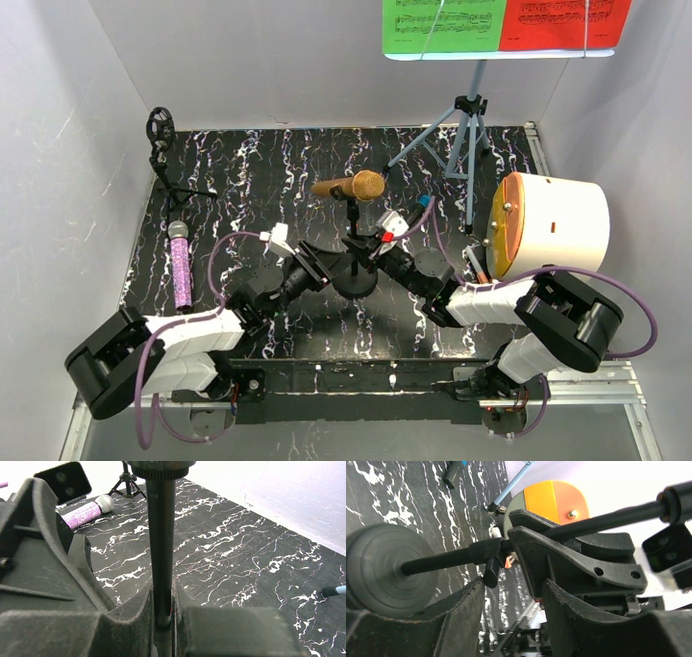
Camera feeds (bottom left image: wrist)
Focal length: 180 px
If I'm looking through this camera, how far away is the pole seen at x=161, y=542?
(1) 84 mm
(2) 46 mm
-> 1
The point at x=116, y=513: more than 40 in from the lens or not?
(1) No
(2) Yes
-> 1
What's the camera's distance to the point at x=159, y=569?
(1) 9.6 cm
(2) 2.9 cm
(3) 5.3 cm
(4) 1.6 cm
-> 1
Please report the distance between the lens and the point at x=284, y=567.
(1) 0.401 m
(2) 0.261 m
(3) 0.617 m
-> 1
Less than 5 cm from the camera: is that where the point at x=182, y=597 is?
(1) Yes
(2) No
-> 2
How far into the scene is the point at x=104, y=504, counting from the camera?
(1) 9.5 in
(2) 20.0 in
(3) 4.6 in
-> 2
